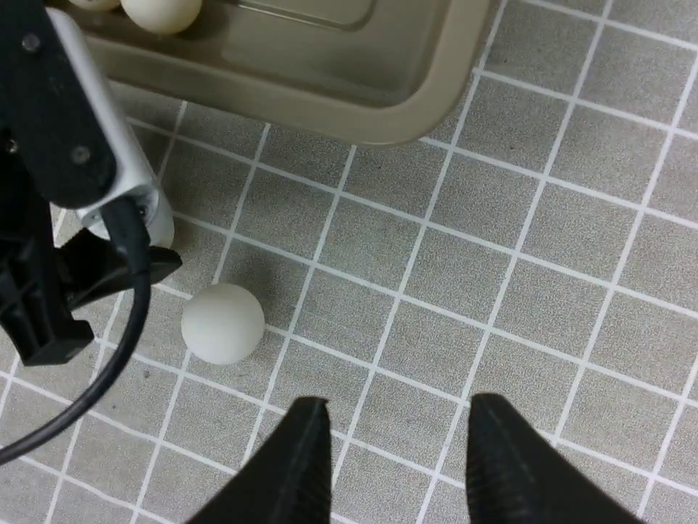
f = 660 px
What is the Euclidean distance between the ball @ (223, 322) and the spot at pixel (227, 176), in inches?
Around 3.3 inches, point to point.
Report the depth value at the spot at pixel (11, 260). Measure in inches.
Somewhere near 10.2 inches.
Can you tell how far the ball @ (223, 322) is from the camera, in inches?
Approximately 13.0 inches.
Let me check the distance from the spot at pixel (11, 260) to the spot at pixel (19, 70). Measure in inches.
Looks like 3.0 inches.
What depth would a depth sensor at the camera report for the spot at pixel (78, 183), in inches?
I'd say 8.8 inches.
